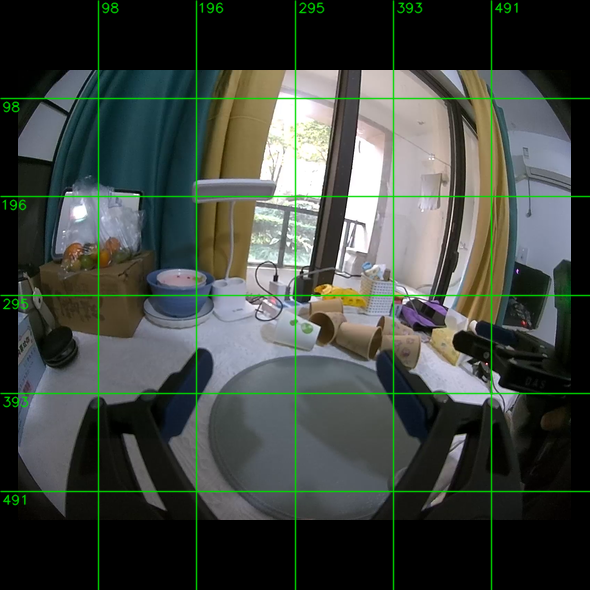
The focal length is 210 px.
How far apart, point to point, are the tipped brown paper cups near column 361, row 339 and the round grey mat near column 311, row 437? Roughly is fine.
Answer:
Approximately 23 centimetres.
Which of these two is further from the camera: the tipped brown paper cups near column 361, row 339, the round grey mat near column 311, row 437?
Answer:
The tipped brown paper cups.
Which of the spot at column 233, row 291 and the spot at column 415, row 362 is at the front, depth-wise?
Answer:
The spot at column 415, row 362.
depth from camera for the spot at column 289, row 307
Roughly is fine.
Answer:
Approximately 55 centimetres.
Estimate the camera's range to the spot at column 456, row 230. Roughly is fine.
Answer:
Approximately 91 centimetres.
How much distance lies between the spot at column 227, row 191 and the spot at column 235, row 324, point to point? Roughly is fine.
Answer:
Approximately 29 centimetres.
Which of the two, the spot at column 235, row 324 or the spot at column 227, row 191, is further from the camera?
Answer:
The spot at column 235, row 324.
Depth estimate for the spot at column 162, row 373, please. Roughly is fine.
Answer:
Approximately 27 centimetres.
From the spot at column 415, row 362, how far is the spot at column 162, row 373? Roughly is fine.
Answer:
Approximately 45 centimetres.
